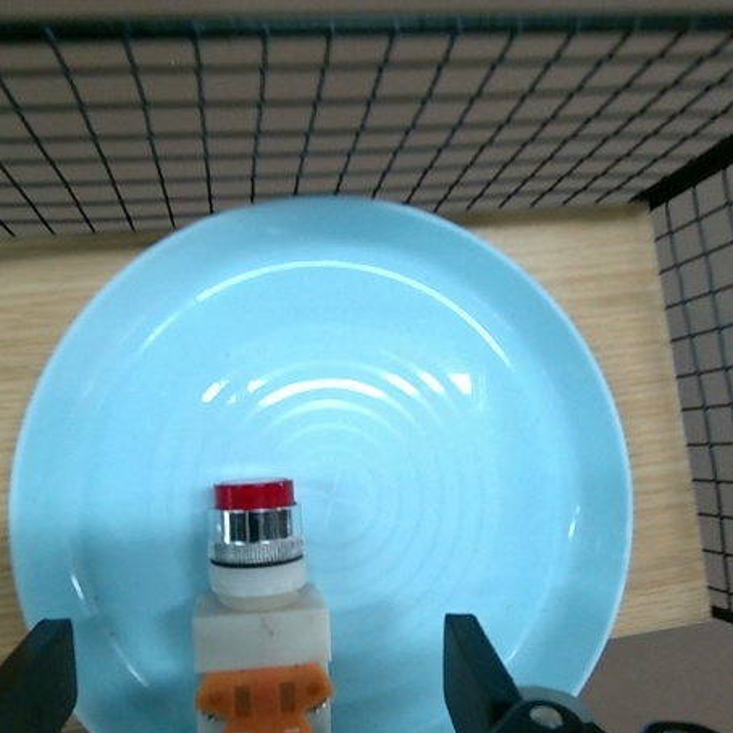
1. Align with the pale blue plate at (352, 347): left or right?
Right
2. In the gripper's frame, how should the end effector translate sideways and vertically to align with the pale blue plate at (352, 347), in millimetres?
Right by 27 millimetres / up by 74 millimetres
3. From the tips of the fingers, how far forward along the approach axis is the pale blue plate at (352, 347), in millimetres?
45 millimetres
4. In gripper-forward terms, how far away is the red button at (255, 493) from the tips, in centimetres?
1.8 centimetres
